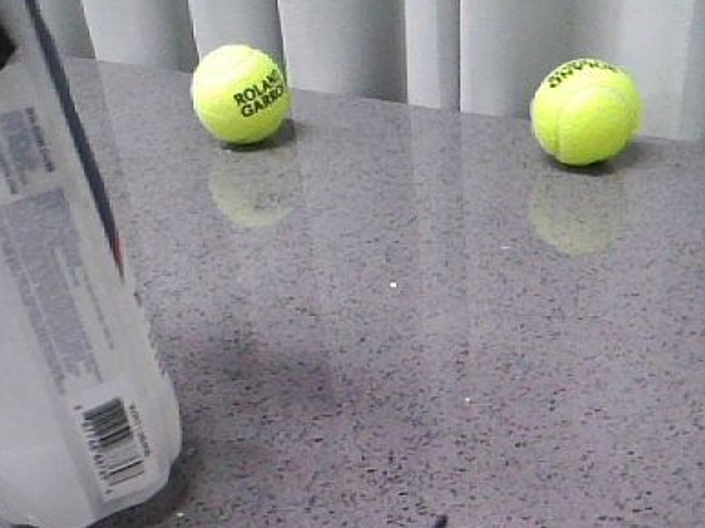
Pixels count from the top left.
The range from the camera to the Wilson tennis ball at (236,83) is 62.2 cm.
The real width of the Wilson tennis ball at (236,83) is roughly 6.6 cm.
